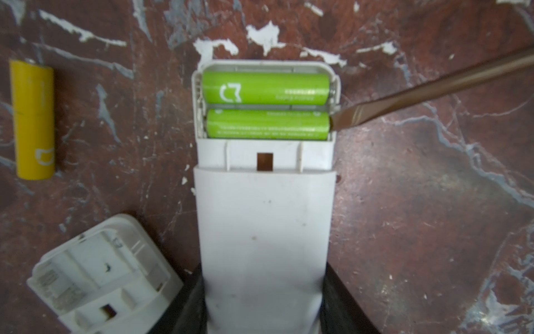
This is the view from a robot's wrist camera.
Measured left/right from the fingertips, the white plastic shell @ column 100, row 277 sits 8.1 cm left.
